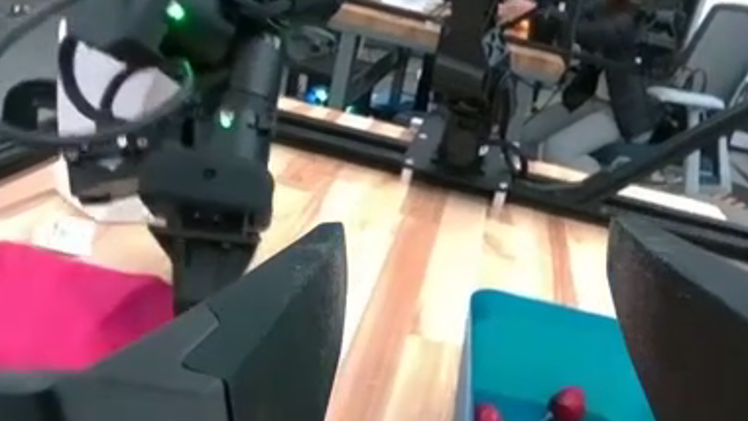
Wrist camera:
> When adding a border on one side to centre the red cloth near (44,309), which side gets the border, left or right?
left
> Turn this picture through a half turn: is the red cloth near (44,309) then on the right or left of it?
right
